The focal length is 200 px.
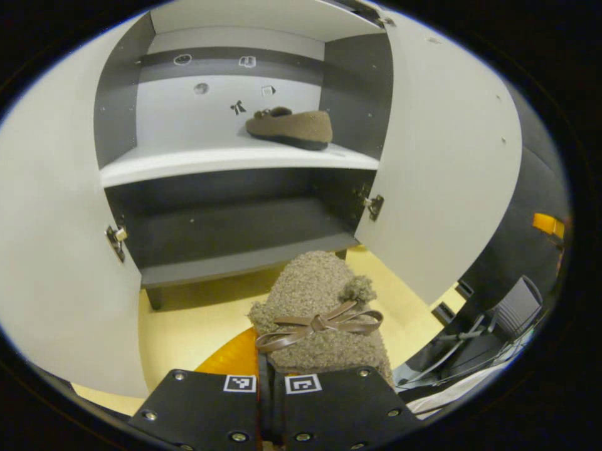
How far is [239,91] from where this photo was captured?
1.011 feet

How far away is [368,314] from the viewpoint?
11.5cm

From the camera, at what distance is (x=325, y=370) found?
0.248 ft

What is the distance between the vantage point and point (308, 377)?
6.0 cm

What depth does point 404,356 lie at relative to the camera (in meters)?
0.309

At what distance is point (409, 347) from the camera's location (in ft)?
1.074

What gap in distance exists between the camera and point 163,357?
218 millimetres
